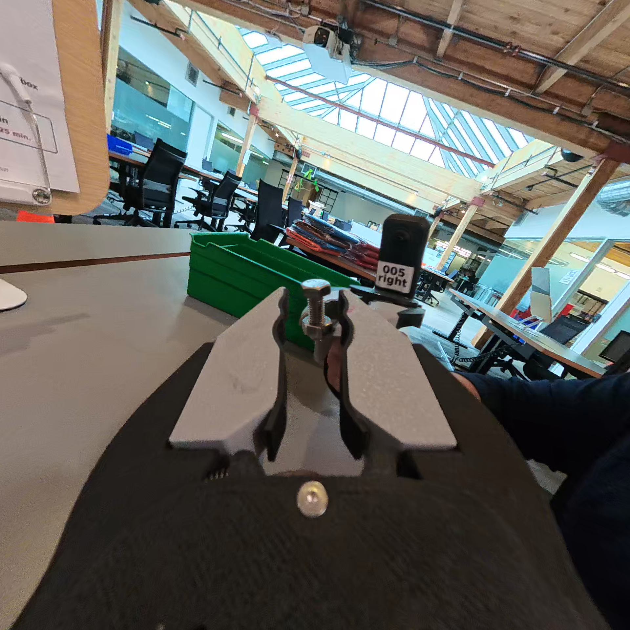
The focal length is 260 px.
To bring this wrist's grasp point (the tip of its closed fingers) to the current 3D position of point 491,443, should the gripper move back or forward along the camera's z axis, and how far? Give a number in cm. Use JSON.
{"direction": "back", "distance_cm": 8.9}

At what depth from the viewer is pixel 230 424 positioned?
6.7 centimetres

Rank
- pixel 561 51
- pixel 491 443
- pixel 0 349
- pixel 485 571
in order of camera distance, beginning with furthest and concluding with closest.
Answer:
pixel 561 51, pixel 0 349, pixel 491 443, pixel 485 571

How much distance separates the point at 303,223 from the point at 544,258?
375.6cm

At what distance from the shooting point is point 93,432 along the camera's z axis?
0.194m

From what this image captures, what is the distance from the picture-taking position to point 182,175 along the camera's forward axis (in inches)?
130.37

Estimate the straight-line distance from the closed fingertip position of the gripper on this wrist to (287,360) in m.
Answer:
0.246

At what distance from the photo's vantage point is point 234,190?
3929 mm

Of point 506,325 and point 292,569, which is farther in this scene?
point 506,325

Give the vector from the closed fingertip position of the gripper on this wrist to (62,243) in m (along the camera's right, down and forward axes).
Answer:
(-0.417, -0.103, 0.284)

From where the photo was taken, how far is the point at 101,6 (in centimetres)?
422.5

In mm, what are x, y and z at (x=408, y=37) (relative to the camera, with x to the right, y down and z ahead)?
(1187, -3512, 3350)

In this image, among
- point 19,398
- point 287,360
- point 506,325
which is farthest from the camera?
point 506,325

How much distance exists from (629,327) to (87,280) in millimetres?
5674

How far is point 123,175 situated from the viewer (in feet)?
7.981

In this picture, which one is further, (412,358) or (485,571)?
(412,358)

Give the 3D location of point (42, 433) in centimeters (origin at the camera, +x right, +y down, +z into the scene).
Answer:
(-18.7, 8.1, 18.1)

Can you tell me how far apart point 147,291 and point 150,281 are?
0.038m

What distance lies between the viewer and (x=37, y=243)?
0.406 metres

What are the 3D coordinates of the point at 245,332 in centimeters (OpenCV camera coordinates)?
(-2.6, 0.6, 9.9)

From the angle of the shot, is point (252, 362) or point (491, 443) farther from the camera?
point (252, 362)

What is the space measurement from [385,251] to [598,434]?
0.337 metres

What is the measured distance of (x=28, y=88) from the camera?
0.717 ft

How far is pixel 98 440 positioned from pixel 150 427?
18.1cm

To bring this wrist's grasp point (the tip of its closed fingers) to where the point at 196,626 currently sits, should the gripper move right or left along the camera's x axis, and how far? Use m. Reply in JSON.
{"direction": "left", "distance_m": 0.016}

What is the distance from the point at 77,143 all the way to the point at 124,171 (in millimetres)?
2893

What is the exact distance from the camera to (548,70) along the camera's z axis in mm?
3004
